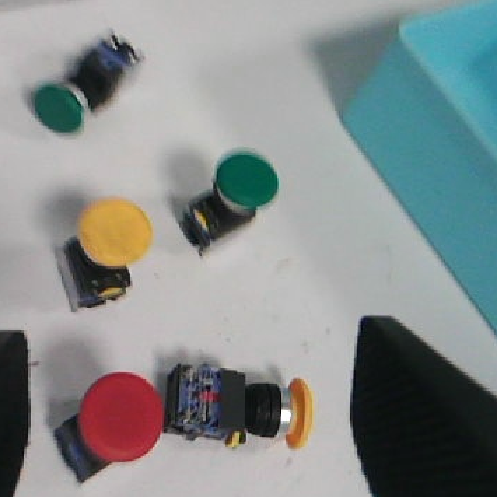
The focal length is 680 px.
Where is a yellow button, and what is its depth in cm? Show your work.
Pixel: (115, 228)
Endpoints: (79, 232), (151, 232)
Apparent size = 151 - 79 = 72 px
Real size ≈ 3.6 cm
Depth = focal length · real size / apparent size = 680 · 3.6 / 72 = 34.0 cm
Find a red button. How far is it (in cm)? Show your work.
Pixel: (121, 412)
Endpoints: (121, 373), (121, 461)
Apparent size = 461 - 373 = 88 px
Real size ≈ 3.8 cm
Depth = focal length · real size / apparent size = 680 · 3.8 / 88 = 29.4 cm
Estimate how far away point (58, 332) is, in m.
0.388
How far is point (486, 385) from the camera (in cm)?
45.6
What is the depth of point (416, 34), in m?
0.459
